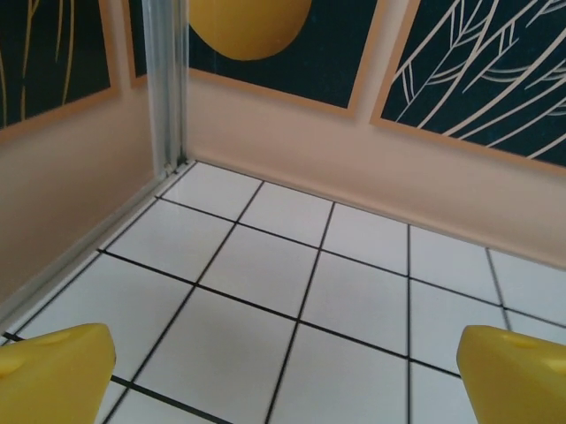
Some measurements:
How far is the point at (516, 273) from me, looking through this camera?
41.0 cm.
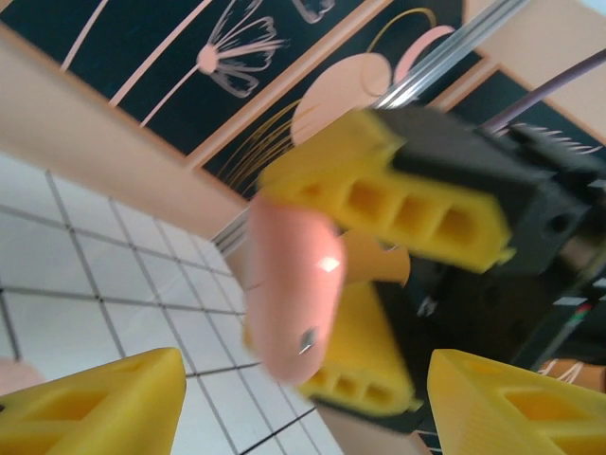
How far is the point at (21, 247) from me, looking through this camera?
34.6 cm.
